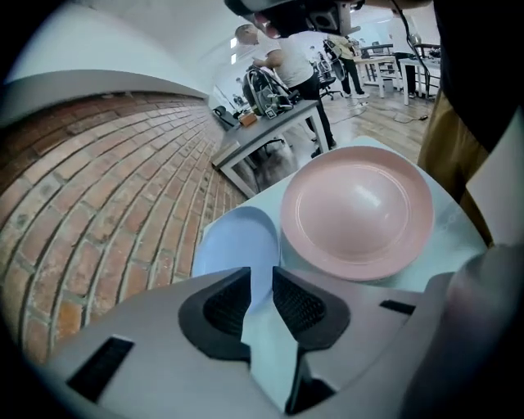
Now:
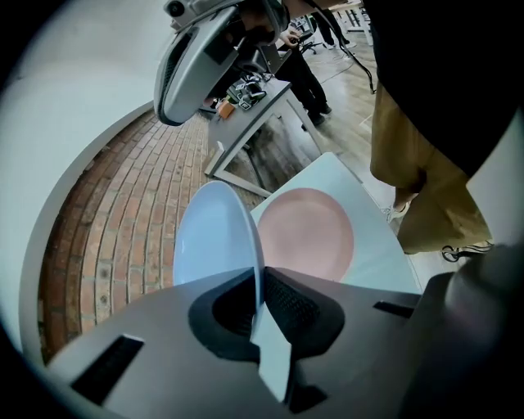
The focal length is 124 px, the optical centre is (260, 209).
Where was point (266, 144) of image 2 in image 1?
[273, 167]
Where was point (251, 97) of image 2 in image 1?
[279, 107]
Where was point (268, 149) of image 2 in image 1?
[275, 171]
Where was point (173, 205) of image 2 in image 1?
[169, 171]
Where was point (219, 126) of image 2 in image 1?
[237, 132]
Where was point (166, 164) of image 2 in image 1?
[178, 138]
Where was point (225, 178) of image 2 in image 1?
[231, 178]
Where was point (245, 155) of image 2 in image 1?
[250, 171]
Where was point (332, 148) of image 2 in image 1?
hidden
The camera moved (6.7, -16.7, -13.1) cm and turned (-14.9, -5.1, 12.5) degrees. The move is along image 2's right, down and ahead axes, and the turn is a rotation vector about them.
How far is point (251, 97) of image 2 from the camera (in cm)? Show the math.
Match in image 1: (279, 107)
Lens distortion: too large to triangulate
Estimated depth ≈ 63.1 cm
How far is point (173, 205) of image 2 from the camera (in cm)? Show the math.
Match in image 1: (169, 171)
Lens distortion: too large to triangulate
Estimated depth ≈ 55.7 cm
